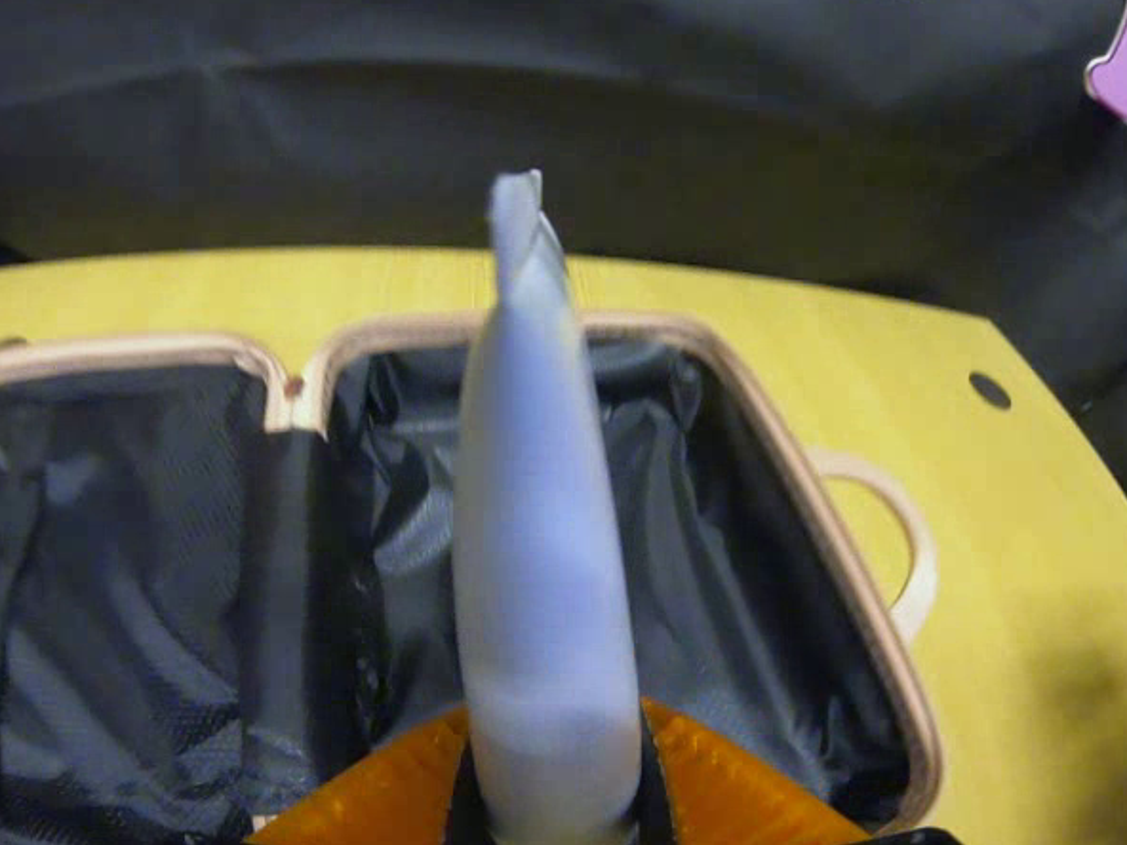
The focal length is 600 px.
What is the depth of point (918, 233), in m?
0.474
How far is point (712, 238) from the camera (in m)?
0.467
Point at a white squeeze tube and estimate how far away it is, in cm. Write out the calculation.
Location: (541, 524)
Edge pixels: (452, 538), (616, 518)
Size in pixels = sqrt((616 - 452)^2 + (538 - 518)^2) = 165 px
True size: about 2.9 cm
Depth = focal length * true size / size in pixels = 600 * 2.9 / 165 = 10.5 cm
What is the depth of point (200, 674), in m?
0.167
